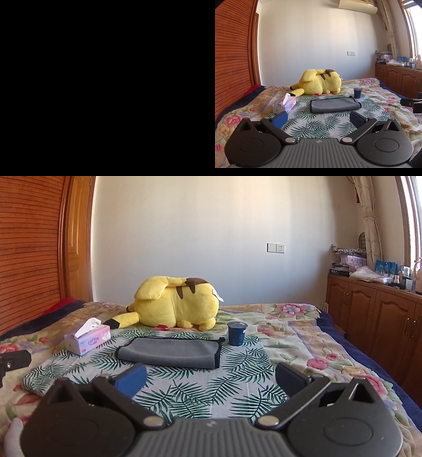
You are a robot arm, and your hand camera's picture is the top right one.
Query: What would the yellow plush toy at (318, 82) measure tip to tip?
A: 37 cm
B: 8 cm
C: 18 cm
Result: A
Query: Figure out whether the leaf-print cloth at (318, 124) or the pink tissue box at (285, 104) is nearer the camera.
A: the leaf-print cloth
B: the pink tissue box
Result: A
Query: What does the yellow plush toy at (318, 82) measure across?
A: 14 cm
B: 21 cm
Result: B
